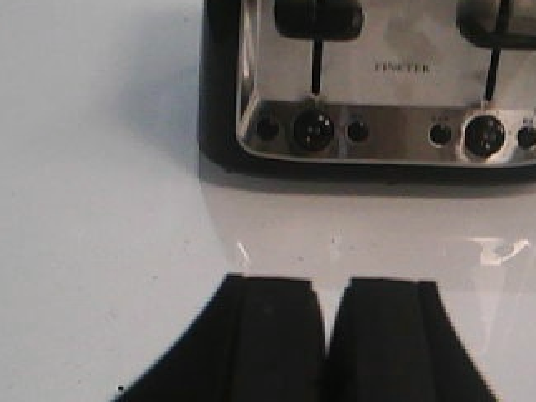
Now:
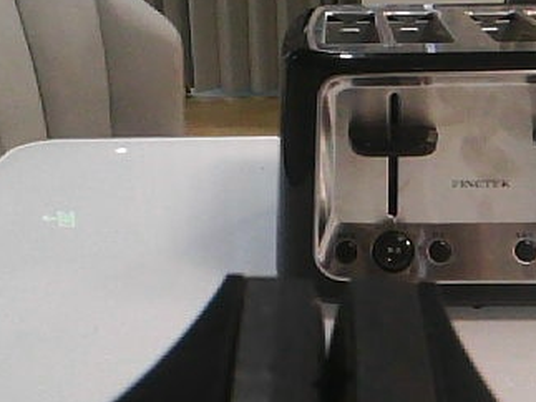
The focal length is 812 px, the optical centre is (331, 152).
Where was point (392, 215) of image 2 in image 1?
[314, 94]
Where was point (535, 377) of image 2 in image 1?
[437, 254]
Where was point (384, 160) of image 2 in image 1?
[308, 40]
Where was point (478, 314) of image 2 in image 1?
[391, 191]
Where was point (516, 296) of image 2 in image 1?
[428, 176]
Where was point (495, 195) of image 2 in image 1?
[415, 79]
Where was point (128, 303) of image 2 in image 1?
[46, 164]
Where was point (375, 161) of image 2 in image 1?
[300, 42]
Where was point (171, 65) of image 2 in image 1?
out of view
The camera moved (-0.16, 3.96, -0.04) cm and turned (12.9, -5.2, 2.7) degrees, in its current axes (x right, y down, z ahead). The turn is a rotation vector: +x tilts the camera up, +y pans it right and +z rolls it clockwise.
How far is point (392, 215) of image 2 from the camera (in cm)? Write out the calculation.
In image 1: (314, 94)
Lens distortion: small
Without the rotation = (314, 94) rotated by (-12.9, 5.2, -2.7) degrees = (390, 277)
Shift in y = 277 - 215 = 62 px
Pixels from centre = 277 - 152 = 125 px
Depth = (focal length × move down - pixels from centre × move ahead) / shift = (812 × 3.96 - 125 × (-0.04)) / 62 = (3215.52 - (-5)) / 62 = 3220.52 / 62 = 51.9 cm
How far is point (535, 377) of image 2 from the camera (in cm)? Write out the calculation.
In image 1: (437, 254)
Lens distortion: small
Without the rotation = (437, 254) rotated by (-12.9, 5.2, -2.7) degrees = (531, 445)
Shift in y = 445 - 377 = 68 px
Pixels from centre = 445 - 152 = 293 px
Depth = (focal length × move down - pixels from centre × move ahead) / shift = (812 × 3.96 - 293 × (-0.04)) / 68 = (3215.52 - (-11.72)) / 68 = 3227.24 / 68 = 47.5 cm
